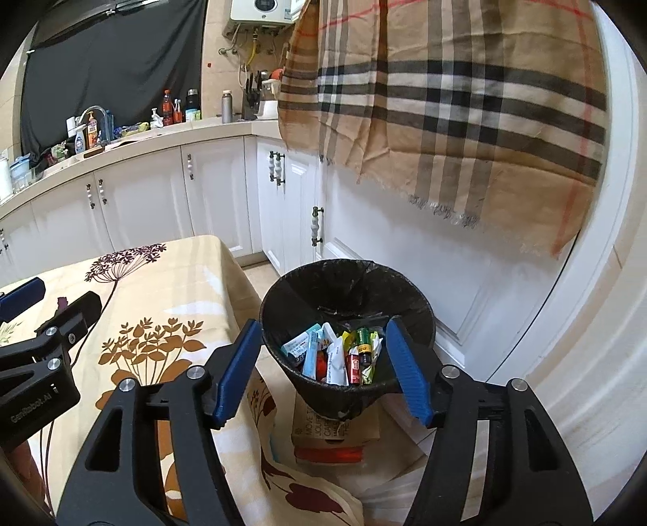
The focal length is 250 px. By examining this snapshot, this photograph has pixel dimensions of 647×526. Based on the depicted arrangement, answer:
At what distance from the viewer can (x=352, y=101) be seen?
1.218ft

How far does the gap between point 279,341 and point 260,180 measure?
90.5 centimetres

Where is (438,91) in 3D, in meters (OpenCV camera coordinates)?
(0.141, -0.210, 0.232)

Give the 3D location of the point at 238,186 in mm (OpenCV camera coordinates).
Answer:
(-415, -354, 1110)

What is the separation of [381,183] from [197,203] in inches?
38.25

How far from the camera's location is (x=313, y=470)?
19.43 inches

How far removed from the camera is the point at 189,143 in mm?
864

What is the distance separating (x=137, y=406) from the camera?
53 mm

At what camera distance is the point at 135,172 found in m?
0.80

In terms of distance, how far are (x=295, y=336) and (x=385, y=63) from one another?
0.47 meters

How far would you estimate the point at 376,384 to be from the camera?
26.6cm

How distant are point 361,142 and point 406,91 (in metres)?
0.12

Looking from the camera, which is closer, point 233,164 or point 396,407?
point 396,407

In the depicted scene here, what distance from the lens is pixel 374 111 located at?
329 mm

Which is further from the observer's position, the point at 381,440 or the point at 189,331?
the point at 381,440

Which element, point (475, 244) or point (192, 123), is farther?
point (192, 123)

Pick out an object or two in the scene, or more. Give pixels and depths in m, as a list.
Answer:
- black bin (348,300): 0.507 m
- cardboard box (336,433): 0.429 m

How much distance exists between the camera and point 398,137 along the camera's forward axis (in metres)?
0.32
